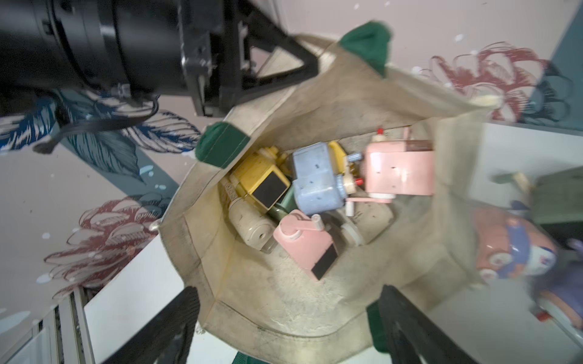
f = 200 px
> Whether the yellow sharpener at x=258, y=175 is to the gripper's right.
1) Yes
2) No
2)
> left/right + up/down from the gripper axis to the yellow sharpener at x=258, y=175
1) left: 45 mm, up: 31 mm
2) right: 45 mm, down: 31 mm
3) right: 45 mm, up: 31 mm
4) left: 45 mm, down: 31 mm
4)
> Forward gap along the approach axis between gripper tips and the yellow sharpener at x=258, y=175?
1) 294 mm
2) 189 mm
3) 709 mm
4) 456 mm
2)
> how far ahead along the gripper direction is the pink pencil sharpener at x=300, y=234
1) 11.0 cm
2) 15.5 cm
2)
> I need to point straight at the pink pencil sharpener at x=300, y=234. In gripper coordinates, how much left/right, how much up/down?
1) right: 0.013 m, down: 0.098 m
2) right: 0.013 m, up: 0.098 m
1)
